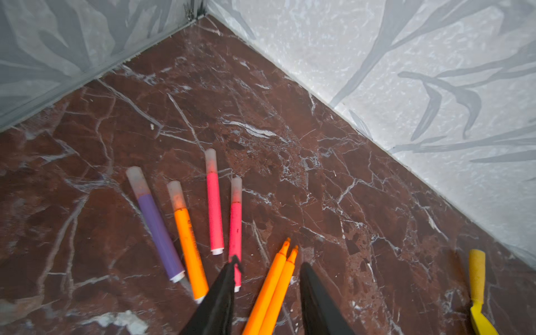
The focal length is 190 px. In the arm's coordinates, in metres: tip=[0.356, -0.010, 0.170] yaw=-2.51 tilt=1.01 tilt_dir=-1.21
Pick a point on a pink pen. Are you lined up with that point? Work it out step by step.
Pink pen: pixel (213, 184)
Going straight down, the gripper lands at: (210, 275)
Gap right in the image ≈ -0.012 m
Gap up in the image ≈ 0.102 m
Image right, in the arm's axes = (cos(yaw), sin(yaw)) = (cos(-2.51), sin(-2.51)) = (-0.807, -0.590)
Image up, in the arm's axes = (-sin(yaw), cos(yaw)) = (0.590, -0.807)
Move = gap right × image right + gap up × image up = -0.012 × (-0.807, -0.590) + 0.102 × (0.590, -0.807) = (0.070, -0.075) m
Target = tip + move = (0.356, -0.010) + (0.070, -0.075) = (0.426, -0.085) m
Distance to move = √(0.070² + (-0.075)²) = 0.103 m
Lined up (within 0.02 m)? 0.103 ≥ 0.02, so no
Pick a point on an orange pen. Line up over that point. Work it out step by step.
Orange pen: pixel (257, 314)
Going straight down, the gripper lands at: (210, 275)
Gap right in the image ≈ 0.056 m
Gap up in the image ≈ -0.037 m
Image right, in the arm's axes = (cos(yaw), sin(yaw)) = (cos(-2.51), sin(-2.51)) = (-0.807, -0.590)
Image up, in the arm's axes = (-sin(yaw), cos(yaw)) = (0.590, -0.807)
Move = gap right × image right + gap up × image up = 0.056 × (-0.807, -0.590) + (-0.037) × (0.590, -0.807) = (-0.067, -0.003) m
Target = tip + move = (0.356, -0.010) + (-0.067, -0.003) = (0.289, -0.013) m
Distance to move = √((-0.067)² + (-0.003)²) = 0.067 m
Lined up to begin with (within 0.02 m)? 0.067 ≥ 0.02, so no
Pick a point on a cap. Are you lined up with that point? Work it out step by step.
Cap: pixel (174, 186)
Going straight down, the gripper lands at: (210, 275)
Gap right in the image ≈ -0.059 m
Gap up in the image ≈ 0.092 m
Image right, in the arm's axes = (cos(yaw), sin(yaw)) = (cos(-2.51), sin(-2.51)) = (-0.807, -0.590)
Image up, in the arm's axes = (-sin(yaw), cos(yaw)) = (0.590, -0.807)
Move = gap right × image right + gap up × image up = -0.059 × (-0.807, -0.590) + 0.092 × (0.590, -0.807) = (0.102, -0.039) m
Target = tip + move = (0.356, -0.010) + (0.102, -0.039) = (0.458, -0.049) m
Distance to move = √(0.102² + (-0.039)²) = 0.109 m
Lined up (within 0.02 m)? 0.109 ≥ 0.02, so no
